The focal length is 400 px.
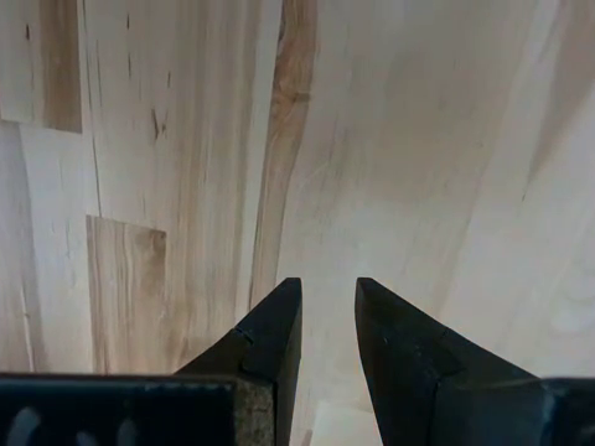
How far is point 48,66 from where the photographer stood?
17.8 cm

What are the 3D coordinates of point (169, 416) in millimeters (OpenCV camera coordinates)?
(-11, 17, 34)

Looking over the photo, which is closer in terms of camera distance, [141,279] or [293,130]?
[293,130]

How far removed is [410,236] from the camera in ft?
0.56

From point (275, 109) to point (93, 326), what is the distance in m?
0.16

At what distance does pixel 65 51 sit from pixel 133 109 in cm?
3.9

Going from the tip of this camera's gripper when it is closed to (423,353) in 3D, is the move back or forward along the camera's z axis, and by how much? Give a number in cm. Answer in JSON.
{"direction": "back", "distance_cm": 4.4}

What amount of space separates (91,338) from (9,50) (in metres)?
0.15

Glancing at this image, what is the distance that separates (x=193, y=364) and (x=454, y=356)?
4.2 centimetres

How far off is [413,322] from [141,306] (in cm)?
17.1

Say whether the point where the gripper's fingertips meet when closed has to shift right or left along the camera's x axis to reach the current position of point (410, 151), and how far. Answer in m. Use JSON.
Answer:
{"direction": "right", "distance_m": 0.035}

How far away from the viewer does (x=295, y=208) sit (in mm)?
176

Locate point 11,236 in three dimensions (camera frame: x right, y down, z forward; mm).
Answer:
(-153, 7, 213)

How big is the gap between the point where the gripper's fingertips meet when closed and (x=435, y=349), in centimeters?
4.5

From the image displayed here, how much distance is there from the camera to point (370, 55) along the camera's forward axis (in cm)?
15.1

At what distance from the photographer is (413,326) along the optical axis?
0.247 feet

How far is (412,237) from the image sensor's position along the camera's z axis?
0.17 metres

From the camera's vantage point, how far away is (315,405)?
20.8 cm

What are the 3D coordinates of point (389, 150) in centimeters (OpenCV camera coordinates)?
(3.7, -2.9, 16.1)

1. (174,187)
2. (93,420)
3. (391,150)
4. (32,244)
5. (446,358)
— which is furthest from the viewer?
(32,244)

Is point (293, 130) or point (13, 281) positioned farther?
point (13, 281)

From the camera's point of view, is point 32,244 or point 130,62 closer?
point 130,62

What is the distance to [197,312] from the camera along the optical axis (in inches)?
8.05

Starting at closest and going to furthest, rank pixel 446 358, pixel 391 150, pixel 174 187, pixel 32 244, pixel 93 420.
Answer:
pixel 93 420 < pixel 446 358 < pixel 391 150 < pixel 174 187 < pixel 32 244

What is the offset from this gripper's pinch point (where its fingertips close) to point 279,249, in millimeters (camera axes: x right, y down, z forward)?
(-18, -8, 75)

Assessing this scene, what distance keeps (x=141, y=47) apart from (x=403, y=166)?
4.69 inches

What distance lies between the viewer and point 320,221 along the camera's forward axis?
0.577 feet
